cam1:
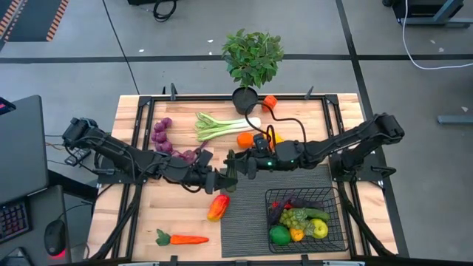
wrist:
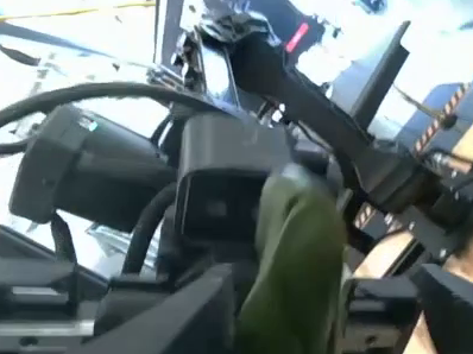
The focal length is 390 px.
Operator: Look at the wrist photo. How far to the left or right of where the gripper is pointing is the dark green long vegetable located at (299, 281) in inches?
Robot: 0.4 in to the left
